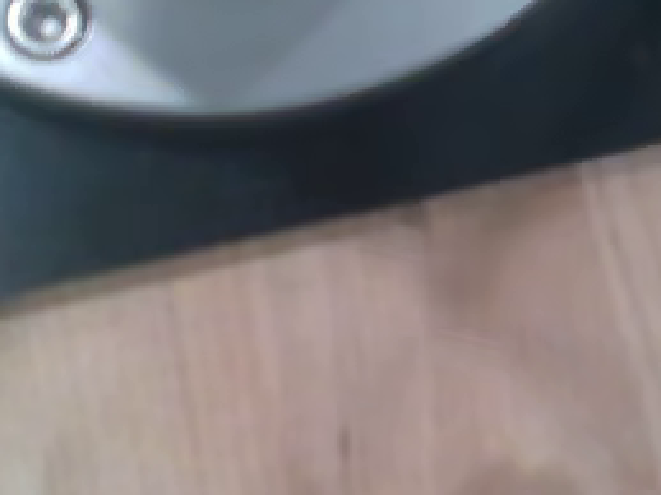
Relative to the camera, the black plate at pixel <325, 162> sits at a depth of 16.5 centimeters.
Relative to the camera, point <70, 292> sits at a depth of 18.5 centimeters.
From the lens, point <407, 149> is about 16.5 centimeters away.
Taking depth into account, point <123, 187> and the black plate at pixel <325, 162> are 2.1 centimeters apart.
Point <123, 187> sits 16.7 centimeters from the camera.
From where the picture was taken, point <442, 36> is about 16.5 centimeters away.
